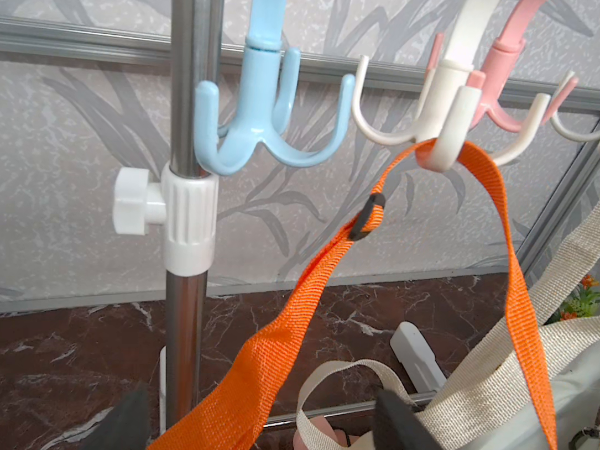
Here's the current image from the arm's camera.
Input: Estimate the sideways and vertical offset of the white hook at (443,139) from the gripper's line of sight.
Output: Right: 81 mm, then up: 36 mm
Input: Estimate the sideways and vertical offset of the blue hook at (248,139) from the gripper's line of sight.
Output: Left: 5 mm, then up: 40 mm
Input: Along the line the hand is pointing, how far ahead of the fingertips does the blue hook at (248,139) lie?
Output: 84 mm
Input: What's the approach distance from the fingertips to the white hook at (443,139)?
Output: 96 mm
